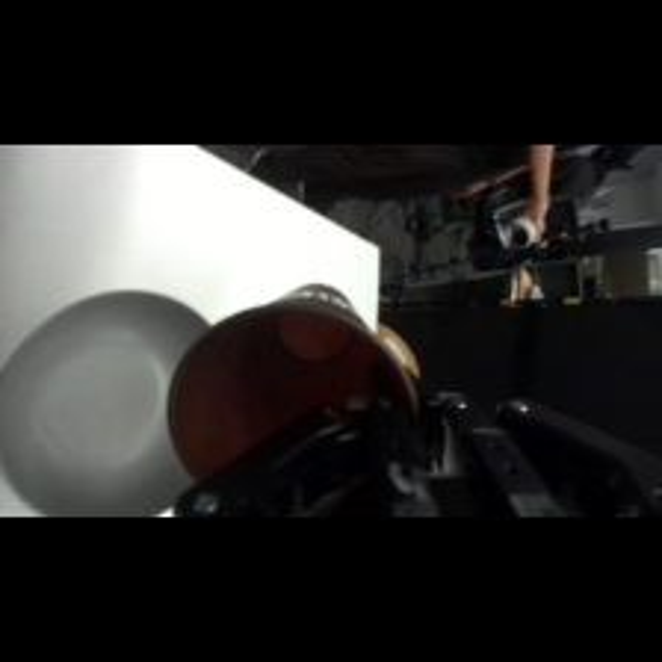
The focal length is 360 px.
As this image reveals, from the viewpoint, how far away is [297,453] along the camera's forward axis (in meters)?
0.099

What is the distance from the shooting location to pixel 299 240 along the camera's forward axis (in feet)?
1.639

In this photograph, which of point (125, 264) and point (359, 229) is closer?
point (125, 264)

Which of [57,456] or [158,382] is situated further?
[158,382]

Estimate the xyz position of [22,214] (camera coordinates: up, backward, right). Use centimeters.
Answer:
(8.7, -26.8, -23.1)

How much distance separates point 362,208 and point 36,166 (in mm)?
1762

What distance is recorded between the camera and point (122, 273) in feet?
1.045

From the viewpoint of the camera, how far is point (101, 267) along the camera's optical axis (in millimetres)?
307

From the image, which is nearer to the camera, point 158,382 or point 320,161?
point 158,382

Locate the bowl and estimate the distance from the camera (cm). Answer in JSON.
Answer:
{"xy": [90, 400], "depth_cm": 28.7}

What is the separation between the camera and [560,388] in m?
1.005

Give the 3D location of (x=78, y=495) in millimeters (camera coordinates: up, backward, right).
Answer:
(-121, -263, -186)

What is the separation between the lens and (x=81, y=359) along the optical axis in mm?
283

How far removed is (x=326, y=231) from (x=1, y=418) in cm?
42.9

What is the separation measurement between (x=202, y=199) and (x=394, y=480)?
0.383 m

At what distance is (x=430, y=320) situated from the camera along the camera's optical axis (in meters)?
1.306

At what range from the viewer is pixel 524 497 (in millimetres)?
75

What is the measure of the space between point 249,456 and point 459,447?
0.057m
